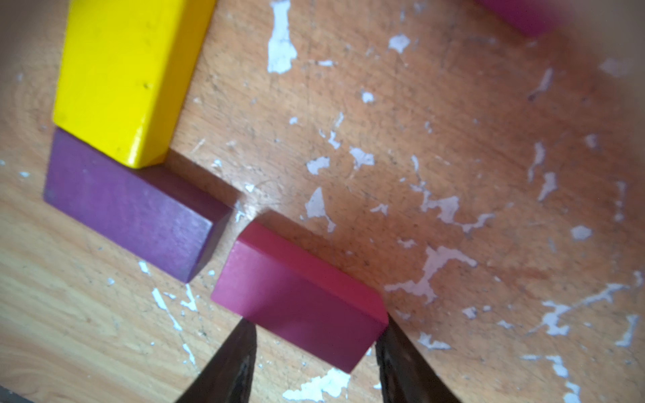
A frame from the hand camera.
- What's the camera depth reading for the magenta block at [299, 296]?
- 0.082 m
- Estimate the camera's range to point [81, 125].
- 0.073 m
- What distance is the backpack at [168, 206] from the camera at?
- not found
